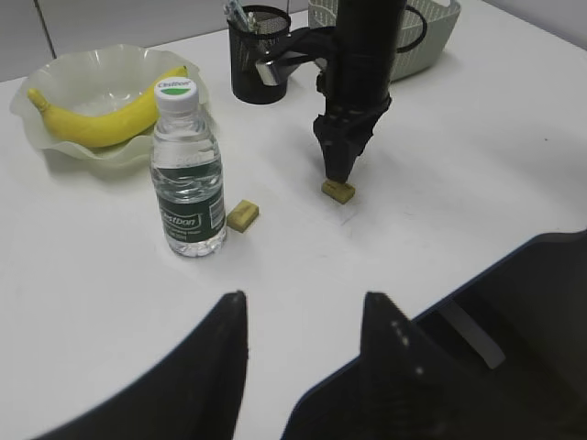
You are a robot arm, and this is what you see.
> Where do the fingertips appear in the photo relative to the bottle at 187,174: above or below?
The fingertips appear below the bottle at 187,174 in the photo.
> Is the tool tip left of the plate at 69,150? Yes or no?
no
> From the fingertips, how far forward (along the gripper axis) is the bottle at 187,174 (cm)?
Looking down the gripper's axis, the fingertips are behind the bottle at 187,174 by 24.3 centimetres.
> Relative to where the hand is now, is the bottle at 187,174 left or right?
For alignment with the bottle at 187,174, the direction of travel is left.
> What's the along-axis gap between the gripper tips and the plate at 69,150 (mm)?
Looking down the gripper's axis, the fingertips are behind the plate at 69,150 by 367 millimetres.
